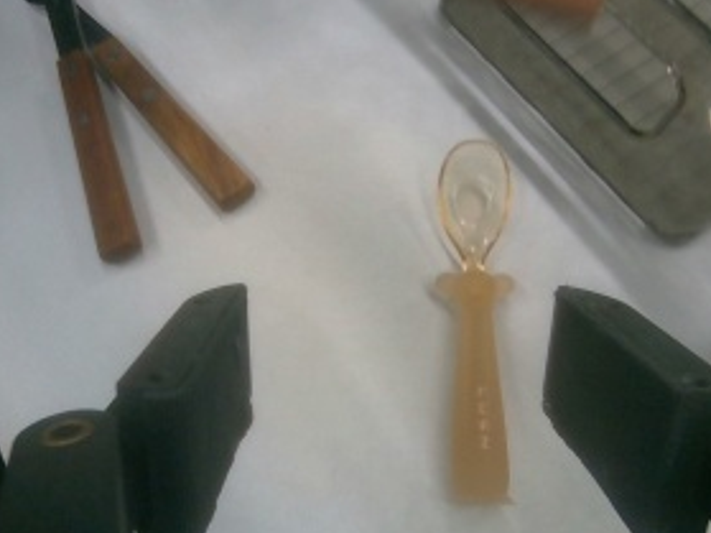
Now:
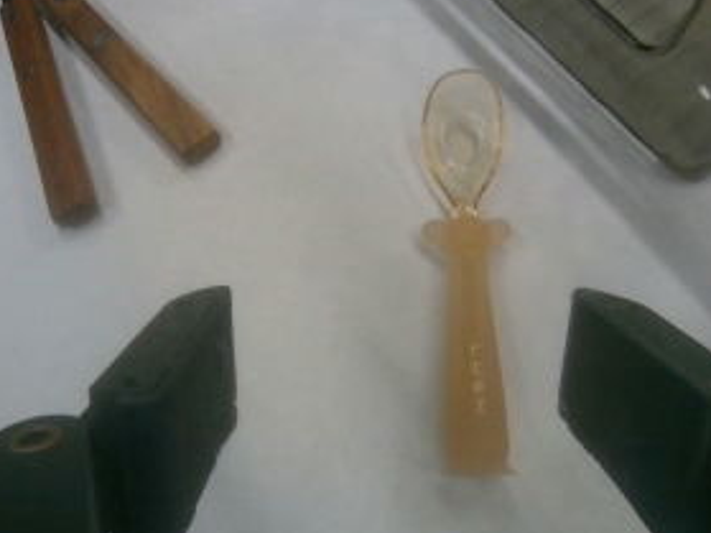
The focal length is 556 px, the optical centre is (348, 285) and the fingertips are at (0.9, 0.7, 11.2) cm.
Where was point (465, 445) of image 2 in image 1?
[469, 476]
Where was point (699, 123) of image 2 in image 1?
[680, 197]
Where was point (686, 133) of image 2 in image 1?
[669, 205]
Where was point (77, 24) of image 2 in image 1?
[127, 79]
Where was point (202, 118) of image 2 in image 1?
[239, 170]
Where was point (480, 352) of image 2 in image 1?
[486, 394]
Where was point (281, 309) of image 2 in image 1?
[305, 346]
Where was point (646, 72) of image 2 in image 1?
[635, 149]
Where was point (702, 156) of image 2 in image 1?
[682, 226]
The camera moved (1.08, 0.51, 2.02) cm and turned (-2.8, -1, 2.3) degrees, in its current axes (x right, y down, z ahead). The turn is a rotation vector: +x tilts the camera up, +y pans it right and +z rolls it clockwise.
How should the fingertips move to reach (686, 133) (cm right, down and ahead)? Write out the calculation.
Same point in image 1: (669, 205)
Lens distortion: small
Corrected for the turn = (669, 205) rotated by (2.8, 1, -2.3) degrees = (681, 163)
Parallax in y = 163 - 133 = 30 px
Pixels from centre = 163 - 285 = -122 px
Depth = (focal length × move down - pixels from centre × move ahead) / parallax = (556 × 0.51 - (-122) × 2.02) / 30 = (283.56 - (-246.44)) / 30 = 530 / 30 = 17.7 cm
Right of the camera ≈ 10.9 cm
Down from the camera ≈ -4.9 cm
From the fingertips = (right, down, depth) - fingertips = (10.9, -4.9, 17.7) - (0.9, 0.7, 11.2) = (10.0, -5.6, 6.5) cm
Would the fingertips close on that exact spot? no
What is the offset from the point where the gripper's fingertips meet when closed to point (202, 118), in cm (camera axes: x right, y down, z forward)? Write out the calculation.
Same point in image 1: (239, 170)
Lens distortion: small
Corrected for the turn = (239, 170) rotated by (2.8, 1, -2.3) degrees = (243, 146)
Parallax in x = 243 - 202 = 41 px
Pixels from centre = 243 - 348 = -105 px
Depth = (focal length × move right - pixels from centre × move ahead) / parallax = (556 × 1.08 - (-105) × 2.02) / 41 = (600.48 - (-212.1)) / 41 = 812.58 / 41 = 19.8 cm
Right of the camera = (x - centre x) × depth / focal length = (202 - 348) × 19.8 / 556 = -5.2 cm
Down from the camera = (y - centre y) × depth / focal length = (118 - 285) × 19.8 / 556 = -5.9 cm
From the fingertips = (right, down, depth) - fingertips = (-5.2, -5.9, 19.8) - (0.9, 0.7, 11.2) = (-6.1, -6.6, 8.6) cm
Would the fingertips close on that exact spot? no
